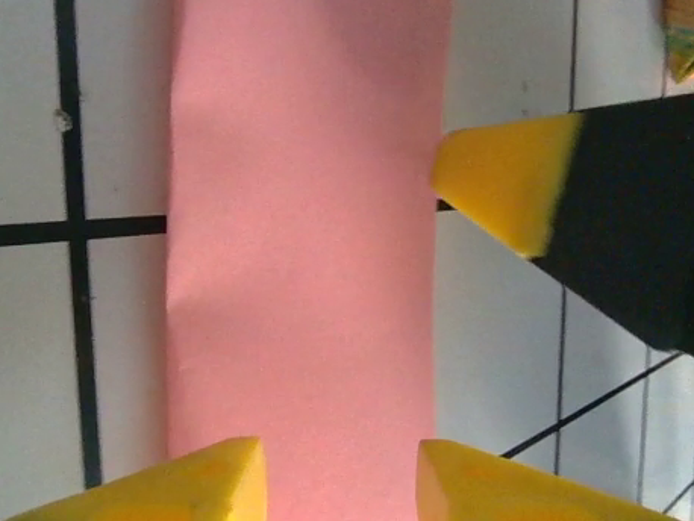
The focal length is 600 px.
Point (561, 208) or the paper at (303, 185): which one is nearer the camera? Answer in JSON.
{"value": "point (561, 208)"}
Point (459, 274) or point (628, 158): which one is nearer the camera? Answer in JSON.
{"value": "point (628, 158)"}
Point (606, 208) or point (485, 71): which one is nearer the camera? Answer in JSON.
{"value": "point (606, 208)"}
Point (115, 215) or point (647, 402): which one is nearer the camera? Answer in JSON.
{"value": "point (115, 215)"}
